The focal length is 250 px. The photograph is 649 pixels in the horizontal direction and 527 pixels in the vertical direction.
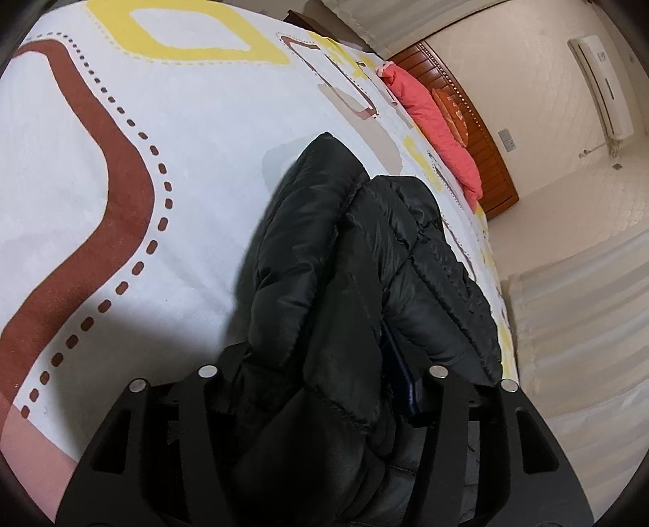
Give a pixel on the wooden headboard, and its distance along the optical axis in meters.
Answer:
[479, 134], 1.333 meters

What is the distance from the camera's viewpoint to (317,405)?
6.9cm

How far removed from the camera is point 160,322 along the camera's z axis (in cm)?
8.2

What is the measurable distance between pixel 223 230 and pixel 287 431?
0.316ft

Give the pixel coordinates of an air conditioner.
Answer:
(604, 85)

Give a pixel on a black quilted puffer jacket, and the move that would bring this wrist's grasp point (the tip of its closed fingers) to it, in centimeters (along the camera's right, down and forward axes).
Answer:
[345, 260], offset (1.0, -3.7, -1.7)

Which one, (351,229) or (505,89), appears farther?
(505,89)

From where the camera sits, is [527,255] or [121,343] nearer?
[121,343]

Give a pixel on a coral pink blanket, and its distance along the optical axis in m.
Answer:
[434,126], 1.032 m

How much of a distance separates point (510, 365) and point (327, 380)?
3.459 feet

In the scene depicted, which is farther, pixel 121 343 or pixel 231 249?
pixel 231 249

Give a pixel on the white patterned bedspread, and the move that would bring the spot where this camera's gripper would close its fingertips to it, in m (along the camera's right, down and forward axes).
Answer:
[183,183], offset (-0.071, -0.076, -0.023)

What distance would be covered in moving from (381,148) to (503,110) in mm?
1676

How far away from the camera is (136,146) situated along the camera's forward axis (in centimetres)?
9.0

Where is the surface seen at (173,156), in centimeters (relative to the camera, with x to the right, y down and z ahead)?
(-8.0, -5.7, 10.6)

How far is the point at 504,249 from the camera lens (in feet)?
4.40

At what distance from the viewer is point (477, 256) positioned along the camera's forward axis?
0.76 meters

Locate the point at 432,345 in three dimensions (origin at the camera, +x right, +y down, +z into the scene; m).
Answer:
(0.064, 0.048, 0.134)

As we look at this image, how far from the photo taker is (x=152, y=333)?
0.08 metres

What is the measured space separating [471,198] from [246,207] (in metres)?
1.34

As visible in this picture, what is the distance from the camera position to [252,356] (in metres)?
0.09

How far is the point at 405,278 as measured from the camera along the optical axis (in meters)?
0.14
